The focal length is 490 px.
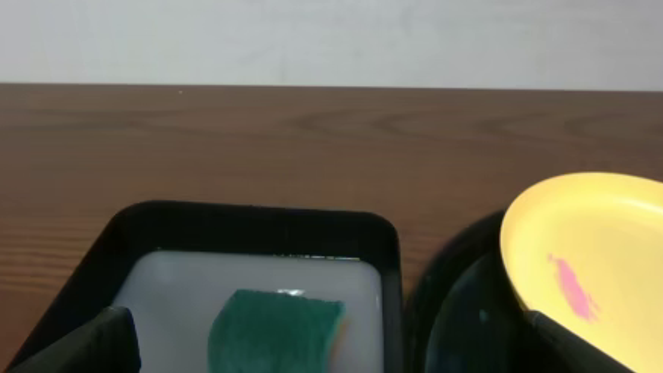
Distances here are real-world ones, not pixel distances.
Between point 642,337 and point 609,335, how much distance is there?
0.064ft

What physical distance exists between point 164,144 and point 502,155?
1.084 ft

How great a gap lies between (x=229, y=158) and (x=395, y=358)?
264mm

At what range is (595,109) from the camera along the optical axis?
561 millimetres

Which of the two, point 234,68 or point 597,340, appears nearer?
point 597,340

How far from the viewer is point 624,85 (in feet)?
1.986

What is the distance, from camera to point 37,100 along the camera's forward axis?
0.565 meters

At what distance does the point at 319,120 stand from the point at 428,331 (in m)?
0.291

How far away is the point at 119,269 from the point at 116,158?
0.172 metres

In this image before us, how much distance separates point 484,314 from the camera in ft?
1.018

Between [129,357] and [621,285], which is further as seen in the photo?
[621,285]

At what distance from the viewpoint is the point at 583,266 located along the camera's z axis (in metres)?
0.332

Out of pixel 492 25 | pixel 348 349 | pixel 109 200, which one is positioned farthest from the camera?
pixel 492 25

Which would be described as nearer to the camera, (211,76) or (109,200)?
(109,200)

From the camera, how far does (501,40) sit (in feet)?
1.895

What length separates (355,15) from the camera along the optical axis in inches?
22.06

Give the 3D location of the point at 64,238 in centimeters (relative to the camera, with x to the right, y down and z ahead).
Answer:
(-20.0, 3.9, 36.6)

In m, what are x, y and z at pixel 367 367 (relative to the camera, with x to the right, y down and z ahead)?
(0.020, 0.100, 0.277)

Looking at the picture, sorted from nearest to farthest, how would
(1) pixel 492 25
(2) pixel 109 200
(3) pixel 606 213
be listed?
1. (3) pixel 606 213
2. (2) pixel 109 200
3. (1) pixel 492 25

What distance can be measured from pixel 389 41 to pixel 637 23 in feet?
0.953

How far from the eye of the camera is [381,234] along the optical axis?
1.068ft

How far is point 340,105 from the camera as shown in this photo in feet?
1.845

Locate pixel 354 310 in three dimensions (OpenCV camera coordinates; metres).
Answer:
(0.014, 0.076, 0.311)
